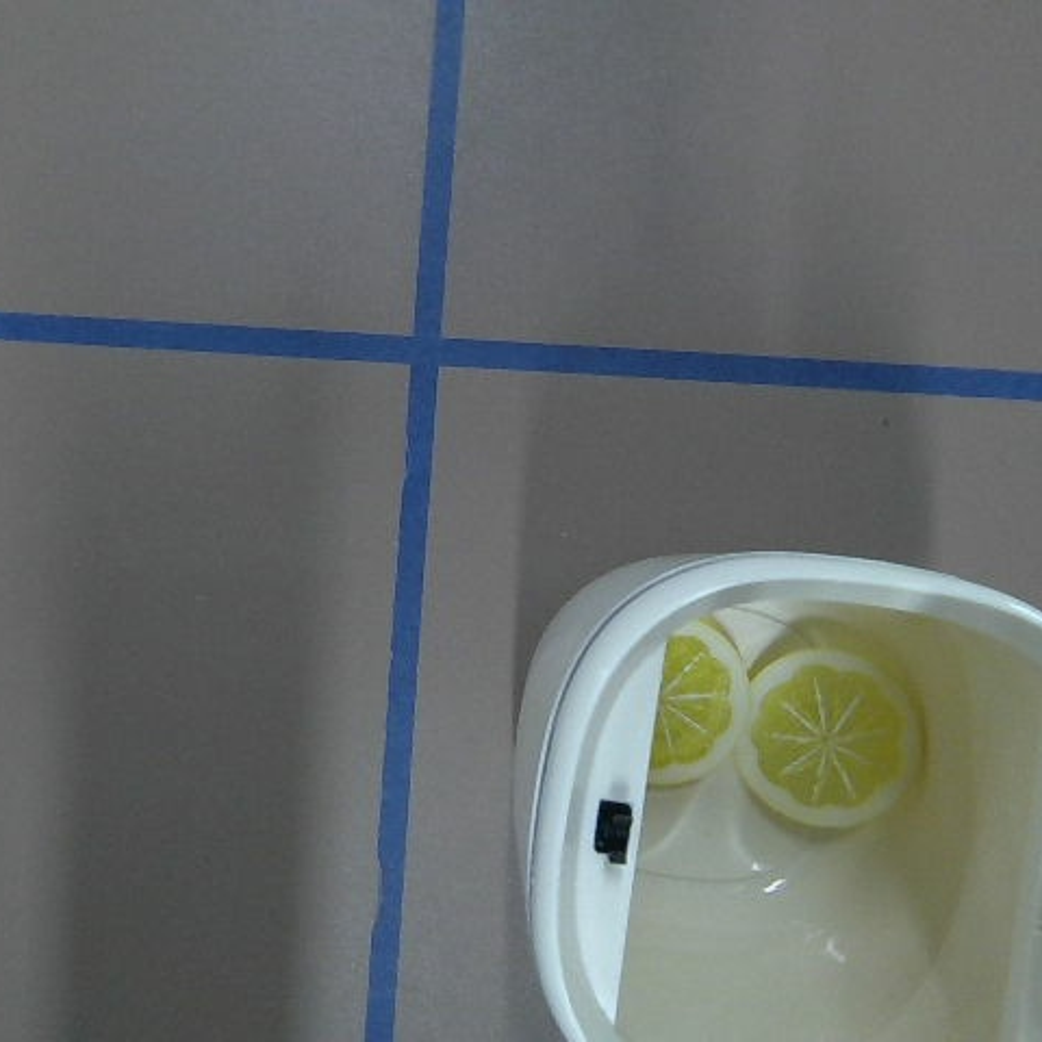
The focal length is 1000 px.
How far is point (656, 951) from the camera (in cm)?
34.7
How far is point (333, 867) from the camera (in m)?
0.36
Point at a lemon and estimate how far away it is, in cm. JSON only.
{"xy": [828, 750], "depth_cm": 33.6}
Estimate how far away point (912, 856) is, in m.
0.32
